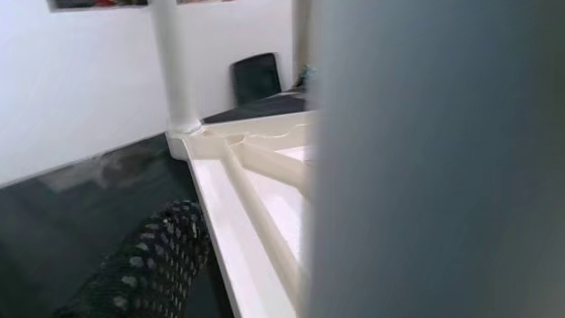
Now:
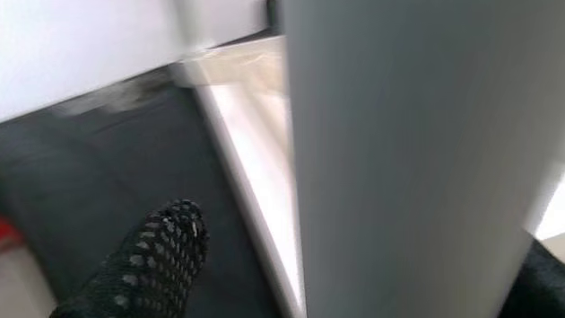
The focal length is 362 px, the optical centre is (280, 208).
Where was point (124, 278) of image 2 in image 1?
on the gripper
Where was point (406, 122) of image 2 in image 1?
out of view
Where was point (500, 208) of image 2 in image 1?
out of view
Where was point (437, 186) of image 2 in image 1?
out of view
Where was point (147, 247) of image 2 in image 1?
on the gripper
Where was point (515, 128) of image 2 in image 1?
out of view
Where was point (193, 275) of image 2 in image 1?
on the gripper
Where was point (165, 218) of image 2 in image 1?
on the gripper
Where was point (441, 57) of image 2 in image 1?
out of view
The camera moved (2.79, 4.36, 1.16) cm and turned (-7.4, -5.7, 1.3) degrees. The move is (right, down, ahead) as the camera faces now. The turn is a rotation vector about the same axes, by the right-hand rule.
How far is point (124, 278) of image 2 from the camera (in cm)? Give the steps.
Match in image 1: it moves with the camera, so can't triangulate
Depth ≈ 6.2 cm
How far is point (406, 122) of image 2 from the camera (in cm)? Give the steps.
Match in image 1: out of view, so can't triangulate
Depth ≈ 4.7 cm
